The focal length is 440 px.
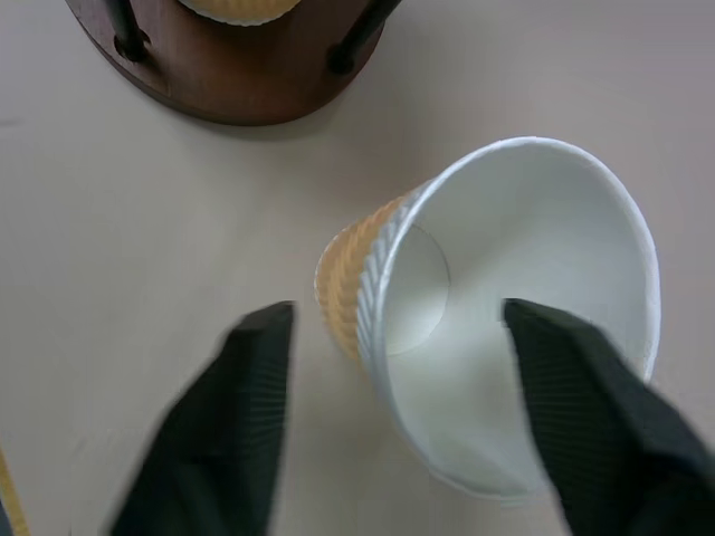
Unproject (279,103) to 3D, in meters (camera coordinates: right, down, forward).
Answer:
(-0.026, -0.061, 0.162)

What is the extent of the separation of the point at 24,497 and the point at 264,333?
0.426 ft

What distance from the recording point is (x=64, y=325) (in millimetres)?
147

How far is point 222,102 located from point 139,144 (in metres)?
0.033

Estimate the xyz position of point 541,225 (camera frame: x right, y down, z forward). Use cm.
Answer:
(5.4, -1.2, 12.4)

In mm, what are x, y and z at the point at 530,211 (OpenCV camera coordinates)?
(50, -16, 124)

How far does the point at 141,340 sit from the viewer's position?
15.4 cm

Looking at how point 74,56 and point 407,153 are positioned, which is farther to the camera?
point 407,153

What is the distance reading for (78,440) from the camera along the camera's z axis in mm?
149

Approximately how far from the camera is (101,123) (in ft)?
0.492

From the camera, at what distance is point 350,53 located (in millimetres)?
158

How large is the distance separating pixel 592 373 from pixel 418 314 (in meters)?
0.107

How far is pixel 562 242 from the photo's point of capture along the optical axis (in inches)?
4.77

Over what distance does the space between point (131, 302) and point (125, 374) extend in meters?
0.025

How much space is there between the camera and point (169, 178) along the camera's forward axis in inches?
6.18

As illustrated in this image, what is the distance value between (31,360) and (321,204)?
11.3 cm

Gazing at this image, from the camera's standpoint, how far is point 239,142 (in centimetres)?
16.4

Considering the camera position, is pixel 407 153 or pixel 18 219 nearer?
pixel 18 219

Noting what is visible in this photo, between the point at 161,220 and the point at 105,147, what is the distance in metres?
0.030

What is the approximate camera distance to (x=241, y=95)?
15.8 cm
